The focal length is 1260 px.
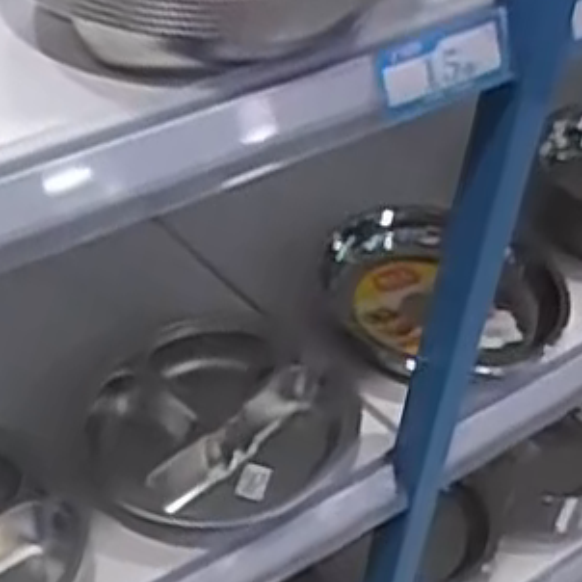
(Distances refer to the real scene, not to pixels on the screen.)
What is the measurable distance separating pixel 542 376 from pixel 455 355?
7.5 cm

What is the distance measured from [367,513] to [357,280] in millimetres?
227

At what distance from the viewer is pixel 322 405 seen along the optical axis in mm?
940

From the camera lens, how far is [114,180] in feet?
1.898

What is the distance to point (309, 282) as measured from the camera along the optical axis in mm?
1114

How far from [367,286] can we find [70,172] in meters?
0.544

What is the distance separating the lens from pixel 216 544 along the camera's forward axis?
2.765 ft

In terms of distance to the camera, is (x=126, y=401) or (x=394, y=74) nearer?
(x=394, y=74)

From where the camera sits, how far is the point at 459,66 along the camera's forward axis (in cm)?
70.0

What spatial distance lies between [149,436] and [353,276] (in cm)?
26.1

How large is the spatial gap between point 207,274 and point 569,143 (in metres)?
0.378

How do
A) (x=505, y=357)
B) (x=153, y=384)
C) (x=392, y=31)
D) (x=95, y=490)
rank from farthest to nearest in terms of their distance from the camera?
(x=505, y=357)
(x=153, y=384)
(x=95, y=490)
(x=392, y=31)

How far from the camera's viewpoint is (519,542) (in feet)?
4.345

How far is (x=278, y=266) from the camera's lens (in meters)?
1.101

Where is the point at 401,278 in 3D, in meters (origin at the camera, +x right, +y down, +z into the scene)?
(0.096, -0.011, 1.115)

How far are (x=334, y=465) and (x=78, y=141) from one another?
0.413 m

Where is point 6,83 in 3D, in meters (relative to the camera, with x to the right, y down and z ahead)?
(-0.137, -0.100, 0.601)

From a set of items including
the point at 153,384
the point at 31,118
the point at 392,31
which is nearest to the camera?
the point at 31,118

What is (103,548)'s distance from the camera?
84.6 centimetres

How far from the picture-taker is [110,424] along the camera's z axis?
913 mm

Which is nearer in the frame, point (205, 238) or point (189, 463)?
point (189, 463)

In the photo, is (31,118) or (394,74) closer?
(31,118)

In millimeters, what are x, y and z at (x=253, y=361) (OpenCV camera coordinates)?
(-30, 55, 982)
